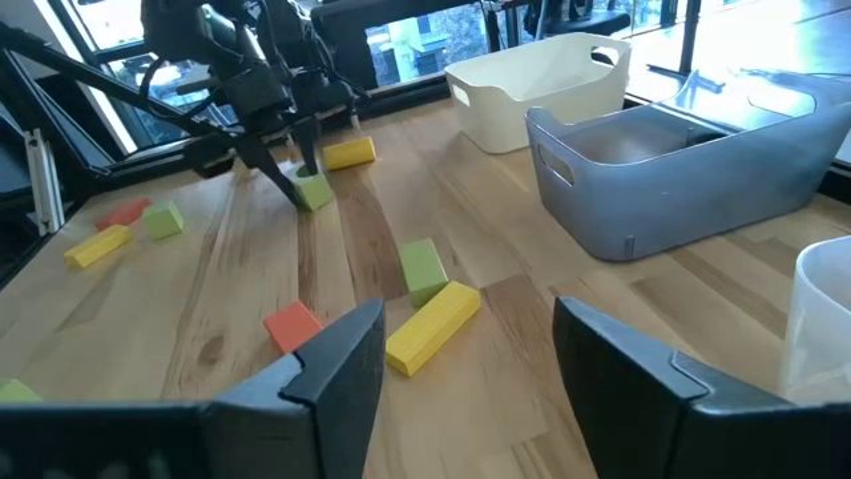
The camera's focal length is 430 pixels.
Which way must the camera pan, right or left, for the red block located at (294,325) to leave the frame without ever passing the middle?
right
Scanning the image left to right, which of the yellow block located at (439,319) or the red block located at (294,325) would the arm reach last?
the yellow block
